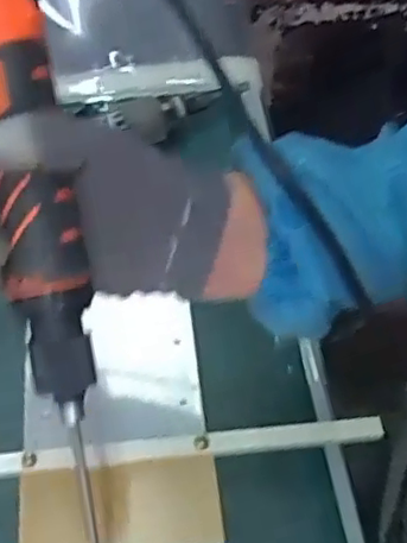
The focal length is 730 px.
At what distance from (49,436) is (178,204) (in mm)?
198

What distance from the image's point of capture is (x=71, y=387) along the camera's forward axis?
35.0 cm

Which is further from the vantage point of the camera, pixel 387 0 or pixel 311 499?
pixel 387 0

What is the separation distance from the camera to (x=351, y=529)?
49.1cm

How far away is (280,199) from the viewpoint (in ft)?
1.148

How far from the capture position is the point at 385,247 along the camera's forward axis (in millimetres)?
399

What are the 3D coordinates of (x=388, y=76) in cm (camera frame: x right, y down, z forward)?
(30.0, -31.6, 118.4)

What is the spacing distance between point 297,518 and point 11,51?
0.346 m

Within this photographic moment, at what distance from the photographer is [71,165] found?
32.6cm

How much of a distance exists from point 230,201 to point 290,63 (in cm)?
86.8

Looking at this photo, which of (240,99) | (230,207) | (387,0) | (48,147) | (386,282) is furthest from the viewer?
(387,0)

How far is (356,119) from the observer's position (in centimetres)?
121.2

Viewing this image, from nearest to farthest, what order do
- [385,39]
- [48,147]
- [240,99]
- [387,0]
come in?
1. [48,147]
2. [240,99]
3. [387,0]
4. [385,39]

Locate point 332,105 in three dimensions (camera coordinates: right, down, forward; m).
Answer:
(0.209, -0.269, 1.180)

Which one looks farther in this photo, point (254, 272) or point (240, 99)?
point (240, 99)

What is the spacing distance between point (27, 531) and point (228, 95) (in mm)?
439

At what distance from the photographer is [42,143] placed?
323 mm

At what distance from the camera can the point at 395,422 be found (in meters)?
0.508

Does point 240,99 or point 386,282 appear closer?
point 386,282

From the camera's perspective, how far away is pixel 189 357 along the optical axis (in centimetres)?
52.4

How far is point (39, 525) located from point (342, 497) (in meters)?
0.199

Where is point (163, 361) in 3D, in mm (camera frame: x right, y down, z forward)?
(-29, 64, 523)

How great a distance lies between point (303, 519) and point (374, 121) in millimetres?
867
